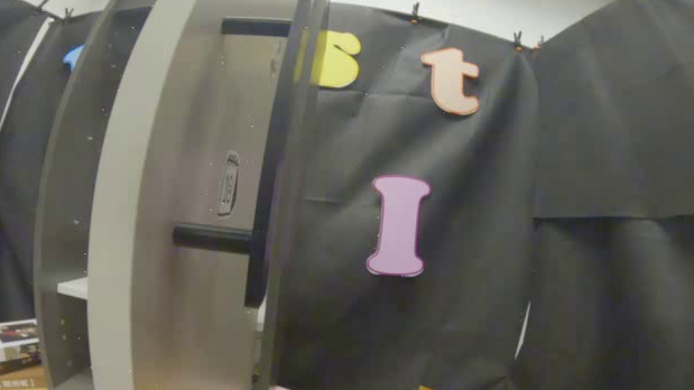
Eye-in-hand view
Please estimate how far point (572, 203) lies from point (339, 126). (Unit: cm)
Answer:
67.2 cm
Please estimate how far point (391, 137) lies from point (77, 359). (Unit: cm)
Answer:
95.8 cm
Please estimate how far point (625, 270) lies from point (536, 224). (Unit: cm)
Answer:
36.5 cm
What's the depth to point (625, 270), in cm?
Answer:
59.5 cm
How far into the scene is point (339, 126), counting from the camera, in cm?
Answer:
99.5 cm
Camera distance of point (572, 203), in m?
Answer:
0.812 m
